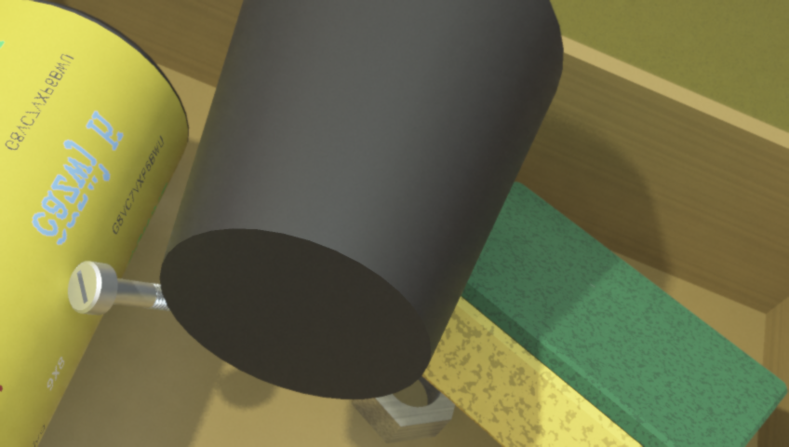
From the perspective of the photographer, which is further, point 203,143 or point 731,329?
point 731,329

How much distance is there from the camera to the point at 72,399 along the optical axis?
27.7 centimetres

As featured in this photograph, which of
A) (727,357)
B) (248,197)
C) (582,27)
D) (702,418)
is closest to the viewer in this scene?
(248,197)

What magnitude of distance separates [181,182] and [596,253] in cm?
12.4

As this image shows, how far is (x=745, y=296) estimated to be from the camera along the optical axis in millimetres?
356

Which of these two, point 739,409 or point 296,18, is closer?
point 296,18

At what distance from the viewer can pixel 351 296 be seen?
20.0 centimetres

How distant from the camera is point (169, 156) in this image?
0.274 metres

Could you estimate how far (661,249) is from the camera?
1.141 feet

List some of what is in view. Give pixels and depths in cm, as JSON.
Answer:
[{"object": "cup", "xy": [354, 182], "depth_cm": 19.7}]

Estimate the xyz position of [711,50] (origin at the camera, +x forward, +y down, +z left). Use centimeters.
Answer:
(160.9, -25.9, -47.5)

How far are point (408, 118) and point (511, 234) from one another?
92mm

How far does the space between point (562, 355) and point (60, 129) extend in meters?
0.127

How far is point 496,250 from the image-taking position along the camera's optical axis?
0.281 m

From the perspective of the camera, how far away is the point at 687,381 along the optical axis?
26.7cm

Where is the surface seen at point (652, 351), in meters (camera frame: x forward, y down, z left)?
(0.272, 0.032, -0.065)

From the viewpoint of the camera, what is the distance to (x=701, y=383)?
269 mm
